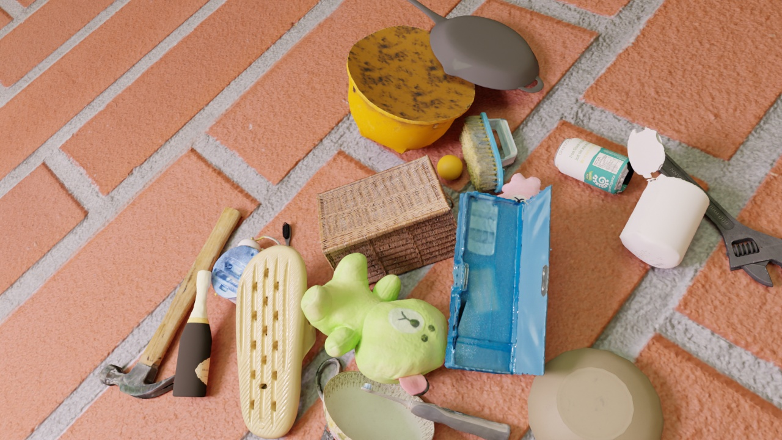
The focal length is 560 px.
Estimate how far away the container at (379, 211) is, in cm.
81.5
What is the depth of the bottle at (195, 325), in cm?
82.9
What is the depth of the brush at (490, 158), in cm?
86.4
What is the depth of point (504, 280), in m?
0.642
